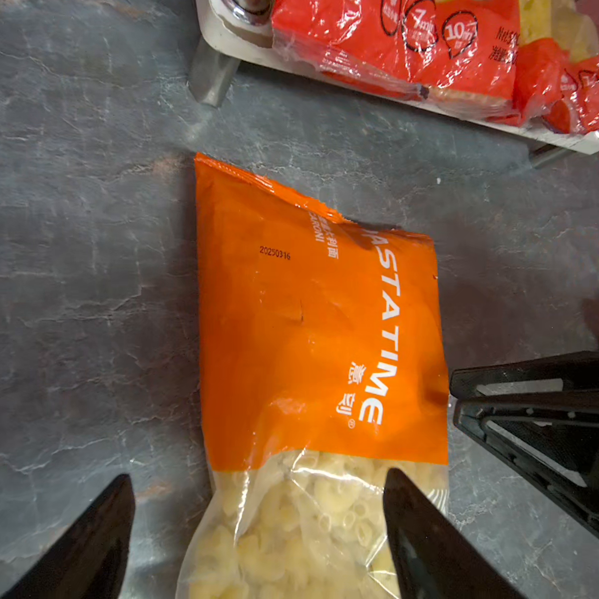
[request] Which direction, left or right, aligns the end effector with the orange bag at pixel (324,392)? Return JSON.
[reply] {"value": "right"}
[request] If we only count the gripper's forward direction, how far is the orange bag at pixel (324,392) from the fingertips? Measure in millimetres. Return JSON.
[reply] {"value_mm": 67}
